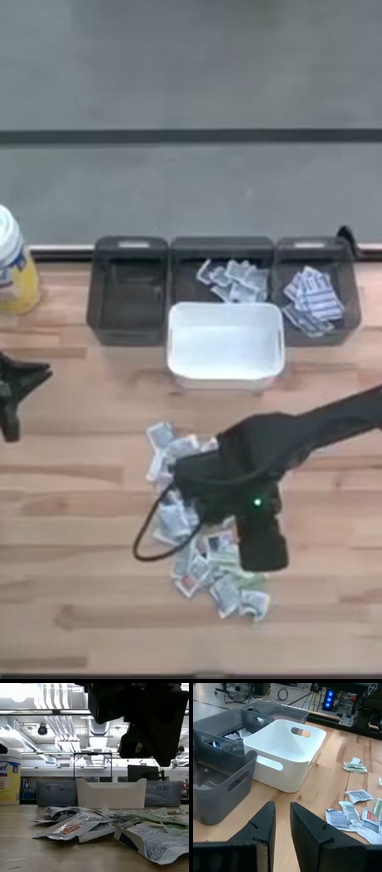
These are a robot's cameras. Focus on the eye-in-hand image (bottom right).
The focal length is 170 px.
In the pointing direction, the distance still to close between the jaws and the bins at pixel (280, 776) is 23.0 centimeters.
